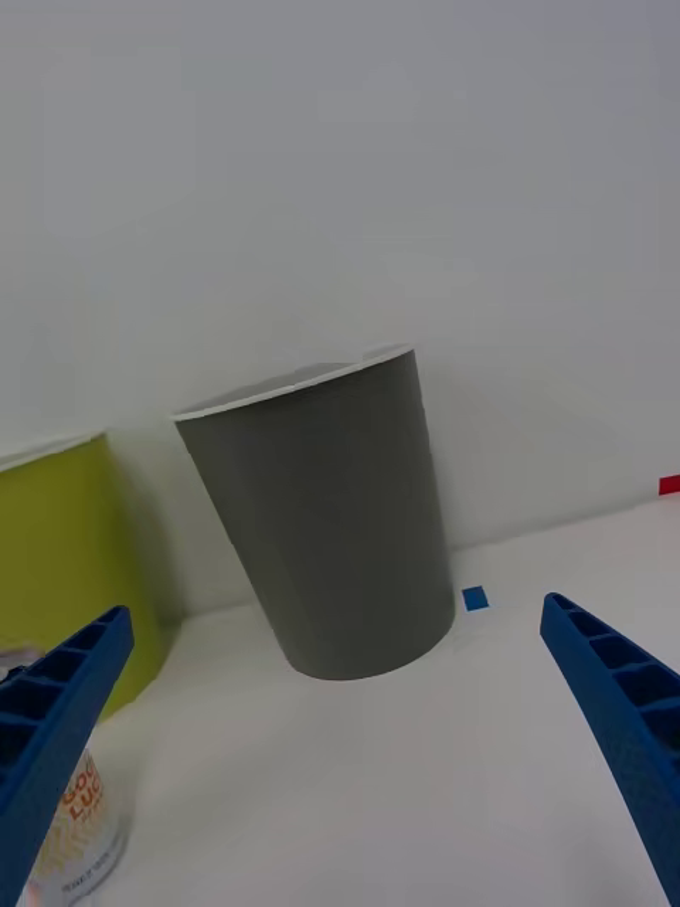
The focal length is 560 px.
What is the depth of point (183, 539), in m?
0.600
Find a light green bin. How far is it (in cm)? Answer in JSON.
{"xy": [64, 553], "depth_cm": 44.1}
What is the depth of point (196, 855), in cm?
31.2
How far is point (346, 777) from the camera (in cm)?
33.5
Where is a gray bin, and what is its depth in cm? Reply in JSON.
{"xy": [323, 513], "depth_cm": 38.1}
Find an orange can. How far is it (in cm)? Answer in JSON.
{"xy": [80, 832], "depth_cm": 30.1}
